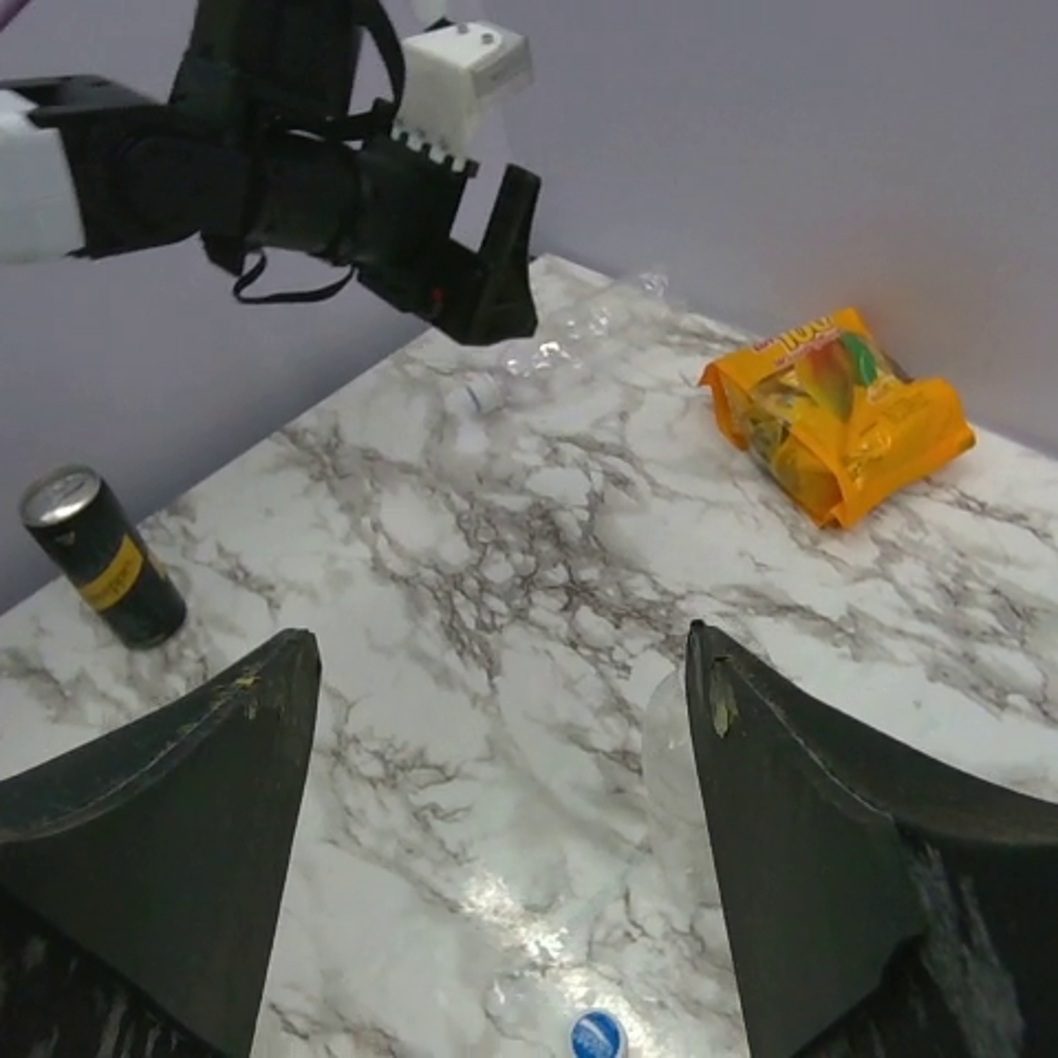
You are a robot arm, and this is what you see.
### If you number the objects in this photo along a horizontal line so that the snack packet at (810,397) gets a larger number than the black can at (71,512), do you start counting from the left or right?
Left.

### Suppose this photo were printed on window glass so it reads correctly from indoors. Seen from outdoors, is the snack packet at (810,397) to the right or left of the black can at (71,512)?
Left.

